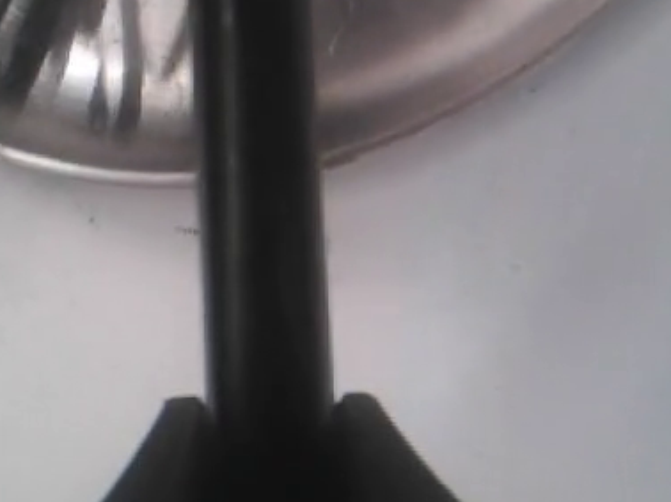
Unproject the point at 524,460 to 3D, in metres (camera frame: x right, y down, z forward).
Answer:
(0.042, 0.047, 0.201)

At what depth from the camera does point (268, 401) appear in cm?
10.7

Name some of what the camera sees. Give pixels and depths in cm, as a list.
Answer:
- knife (258, 242): 10.9 cm

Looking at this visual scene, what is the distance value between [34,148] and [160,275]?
4.2 cm

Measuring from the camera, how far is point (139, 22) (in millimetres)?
198

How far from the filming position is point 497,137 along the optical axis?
7.84 inches

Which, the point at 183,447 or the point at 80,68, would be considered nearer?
the point at 183,447

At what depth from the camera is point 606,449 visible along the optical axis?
200 mm

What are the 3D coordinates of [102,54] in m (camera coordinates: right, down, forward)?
(-0.054, -0.045, 0.199)

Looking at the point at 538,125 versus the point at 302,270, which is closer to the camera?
the point at 302,270

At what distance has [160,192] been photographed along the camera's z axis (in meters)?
0.206

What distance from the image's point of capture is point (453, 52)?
19.6 centimetres

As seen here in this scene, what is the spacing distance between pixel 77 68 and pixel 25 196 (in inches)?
1.34

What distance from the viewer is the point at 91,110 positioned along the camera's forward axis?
0.201 metres

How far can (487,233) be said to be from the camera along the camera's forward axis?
0.200 metres

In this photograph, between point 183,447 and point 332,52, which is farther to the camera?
point 332,52

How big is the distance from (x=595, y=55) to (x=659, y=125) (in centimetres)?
2.0

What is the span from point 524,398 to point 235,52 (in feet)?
0.393
